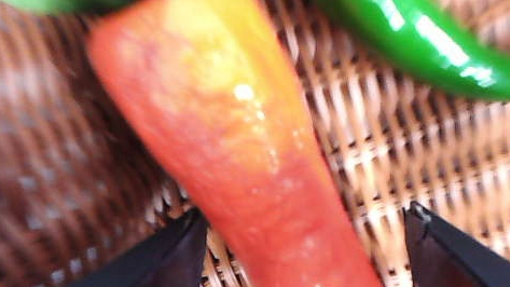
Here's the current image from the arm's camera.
Q1. Tapping the carrot at 247,174 on its left side as the camera sees it: will that move the carrot at 247,174 away from the green pepper at 386,2?
A1. no

Q2. One statement says the basket at 472,153 is right of the image centre; another says it is left. Which should be accepted, the first or the second?
A2. the first

Q3. Sorting by position in the frame with the highest in the image listed first, which of the green pepper at 386,2 or the carrot at 247,174 comes first?
A3. the green pepper

Q4. When shrinking the frame from the left edge only, which survives the crop longest, the carrot at 247,174 or the green pepper at 386,2?
A4. the green pepper

